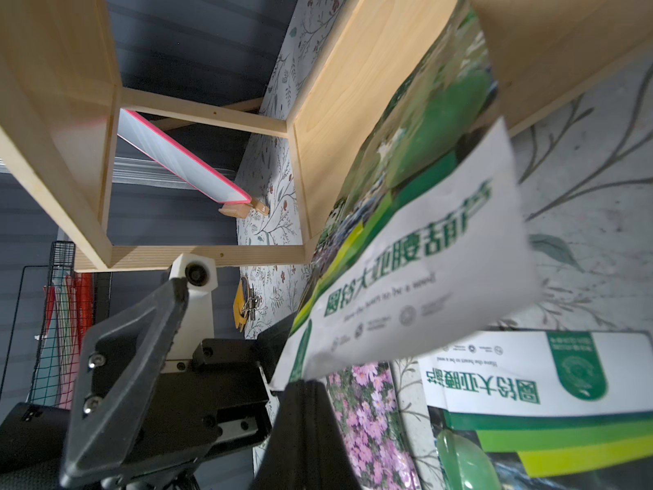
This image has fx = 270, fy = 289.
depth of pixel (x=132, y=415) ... 13.1 centimeters.
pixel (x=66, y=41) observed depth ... 13.7 centimeters.
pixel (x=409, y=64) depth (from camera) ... 18.3 centimeters.
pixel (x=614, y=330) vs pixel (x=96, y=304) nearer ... Pixel (x=614, y=330).
